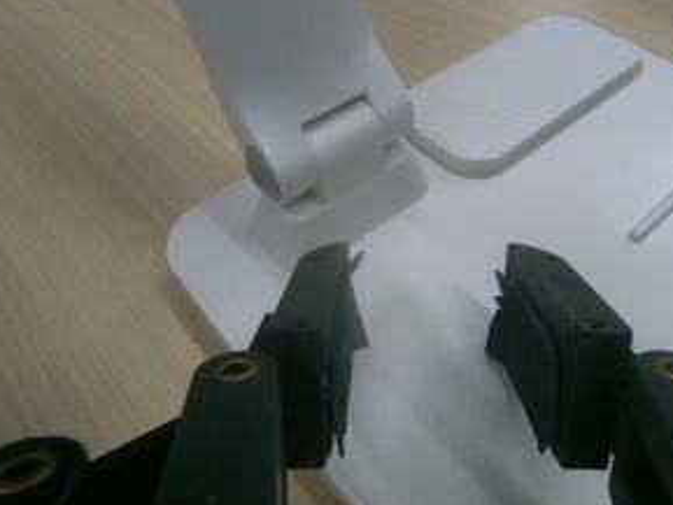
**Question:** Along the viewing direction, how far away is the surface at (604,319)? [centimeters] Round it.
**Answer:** 6 centimeters

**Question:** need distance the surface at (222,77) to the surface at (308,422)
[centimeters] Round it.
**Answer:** 7 centimeters

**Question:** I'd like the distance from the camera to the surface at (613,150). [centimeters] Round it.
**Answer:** 14 centimeters

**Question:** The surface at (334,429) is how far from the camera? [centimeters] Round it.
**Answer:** 7 centimeters

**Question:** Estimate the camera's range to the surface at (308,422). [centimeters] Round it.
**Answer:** 7 centimeters

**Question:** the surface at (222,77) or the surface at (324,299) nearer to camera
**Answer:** the surface at (324,299)

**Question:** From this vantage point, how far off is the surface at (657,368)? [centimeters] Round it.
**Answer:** 6 centimeters

